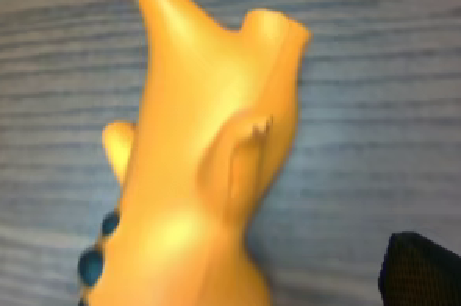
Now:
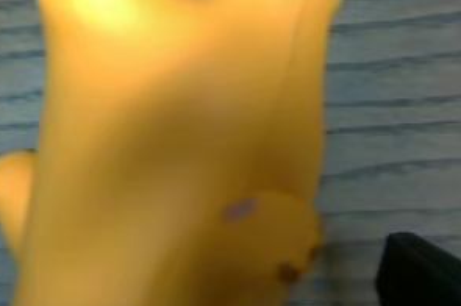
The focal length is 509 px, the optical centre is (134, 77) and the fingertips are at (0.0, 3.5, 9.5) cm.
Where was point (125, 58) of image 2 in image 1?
[191, 56]
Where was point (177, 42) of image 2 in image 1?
[217, 50]
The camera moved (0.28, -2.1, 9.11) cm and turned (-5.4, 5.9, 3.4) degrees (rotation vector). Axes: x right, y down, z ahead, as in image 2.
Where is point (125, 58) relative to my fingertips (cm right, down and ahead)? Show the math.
Match in image 1: (191, 56)
Lens distortion: small
Without the rotation = (191, 56) rotated by (5.4, -5.9, -3.4) degrees = (136, 6)
Disparity in y = 6 - 58 = -52 px
Pixels from centre = 6 - 77 = -71 px
Depth = (focal length * move down - pixels from centre * move ahead) / disparity = (509 * (-2.1) - (-71) * 9.11) / (-52) = (-1068.9 - (-646.81)) / (-52) = -422.09 / (-52) = 8.1 cm
Right of the camera = (x - centre x) * depth / focal length = (125 - 134) * 8.1 / 509 = -0.1 cm
Down from the camera = (y - centre y) * depth / focal length = (58 - 77) * 8.1 / 509 = -0.3 cm
Offset = (right, down, depth) - fingertips = (-0.1, -0.3, 8.1) - (0.0, 3.5, 9.5) = (-0.1, -3.8, -1.4) cm
Between the fingers? no
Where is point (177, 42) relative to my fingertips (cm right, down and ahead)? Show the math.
Match in image 1: (217, 50)
Lens distortion: small
Without the rotation = (217, 50) rotated by (5.4, -5.9, -3.4) degrees = (161, -1)
Disparity in y = -1 - 42 = -43 px
Pixels from centre = -1 - 77 = -78 px
Depth = (focal length * move down - pixels from centre * move ahead) / disparity = (509 * (-2.1) - (-78) * 9.11) / (-43) = (-1068.9 - (-710.58)) / (-43) = -358.32 / (-43) = 8.3 cm
Right of the camera = (x - centre x) * depth / focal length = (177 - 134) * 8.3 / 509 = 0.7 cm
Down from the camera = (y - centre y) * depth / focal length = (42 - 77) * 8.3 / 509 = -0.6 cm
Offset = (right, down, depth) - fingertips = (0.7, -0.6, 8.3) - (0.0, 3.5, 9.5) = (0.7, -4.1, -1.2) cm
Between the fingers? no
